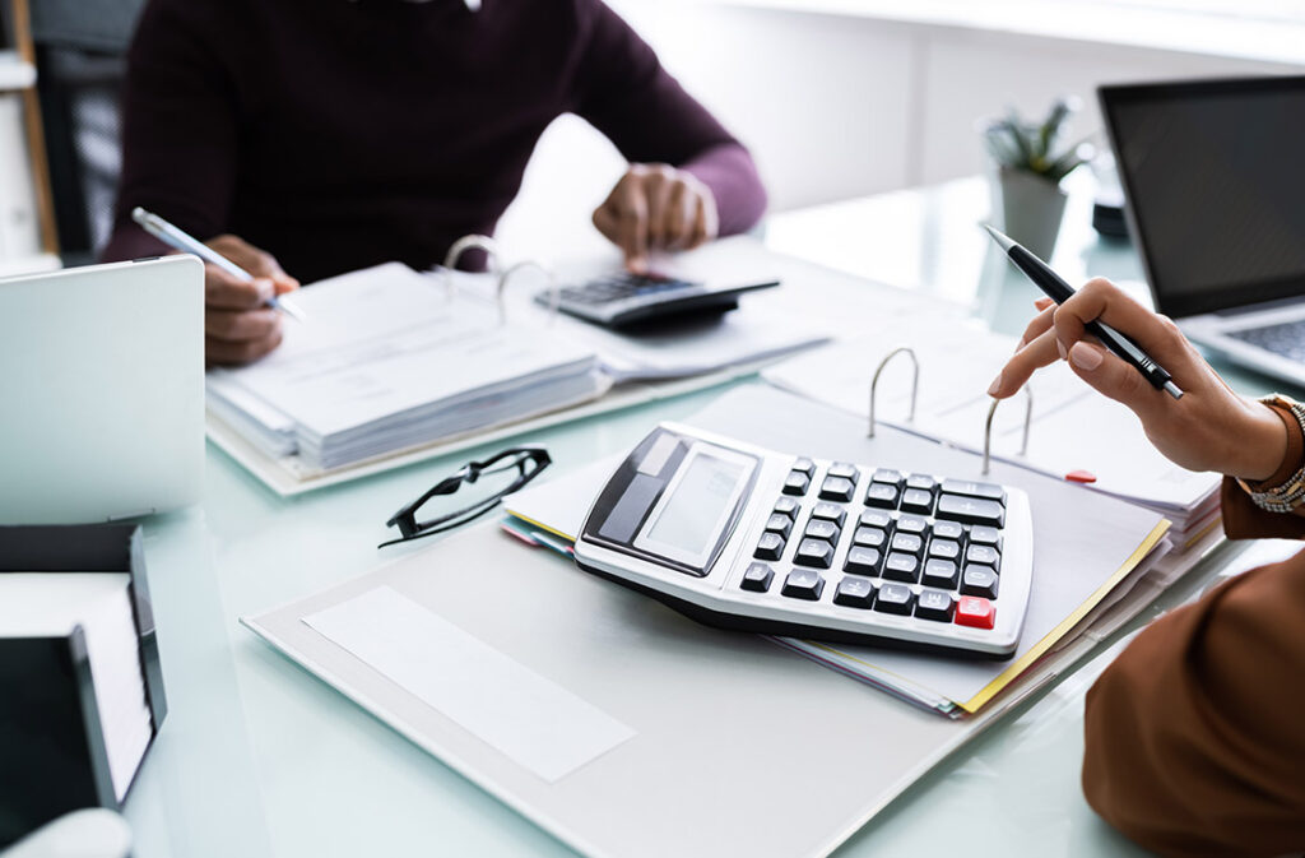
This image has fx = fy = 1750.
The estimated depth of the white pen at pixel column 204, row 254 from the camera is 107.0 centimeters.
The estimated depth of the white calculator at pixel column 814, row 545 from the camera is 81.6 centimeters.
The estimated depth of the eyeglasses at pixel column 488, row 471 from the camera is 97.5 centimeters.
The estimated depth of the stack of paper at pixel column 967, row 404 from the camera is 101.0 centimeters.
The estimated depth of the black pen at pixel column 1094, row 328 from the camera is 81.0 centimeters.
